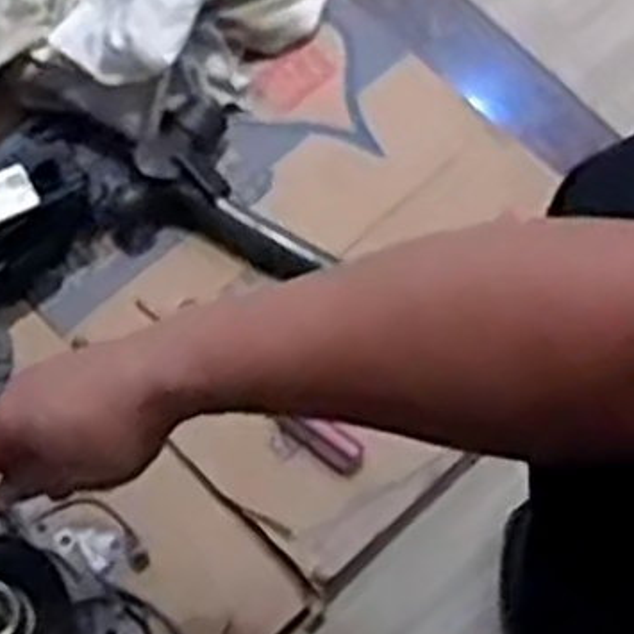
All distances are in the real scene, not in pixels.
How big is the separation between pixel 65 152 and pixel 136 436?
1.348 feet

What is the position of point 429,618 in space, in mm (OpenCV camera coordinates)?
(76, 204, 905)

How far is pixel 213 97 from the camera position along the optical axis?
3.399 feet

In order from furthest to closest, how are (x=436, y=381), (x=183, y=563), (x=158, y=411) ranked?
(x=183, y=563) > (x=158, y=411) > (x=436, y=381)

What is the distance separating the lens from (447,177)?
1049 millimetres

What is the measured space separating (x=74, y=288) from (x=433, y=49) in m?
0.36

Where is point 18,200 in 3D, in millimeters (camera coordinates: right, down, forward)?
(-207, -81, 917)

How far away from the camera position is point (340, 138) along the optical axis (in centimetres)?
104.9

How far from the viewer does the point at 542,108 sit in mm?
1096

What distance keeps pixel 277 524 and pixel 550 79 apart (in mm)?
452

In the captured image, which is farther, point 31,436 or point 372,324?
point 31,436

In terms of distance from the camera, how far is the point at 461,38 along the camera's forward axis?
1.11m

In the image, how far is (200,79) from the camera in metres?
1.03

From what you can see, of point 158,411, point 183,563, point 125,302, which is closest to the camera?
point 158,411

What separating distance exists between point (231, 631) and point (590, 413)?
46.1 centimetres

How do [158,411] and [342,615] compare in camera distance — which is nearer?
[158,411]

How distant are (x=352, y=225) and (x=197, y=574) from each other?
11.40 inches

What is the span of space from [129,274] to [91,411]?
416 millimetres

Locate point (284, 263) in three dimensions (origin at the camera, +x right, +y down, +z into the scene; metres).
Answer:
(-0.024, -0.039, 0.981)

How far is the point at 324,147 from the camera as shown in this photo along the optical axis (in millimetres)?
1044

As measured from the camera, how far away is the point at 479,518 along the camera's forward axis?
91.3cm

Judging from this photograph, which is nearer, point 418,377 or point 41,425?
point 418,377

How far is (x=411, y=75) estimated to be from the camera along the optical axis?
3.550 feet
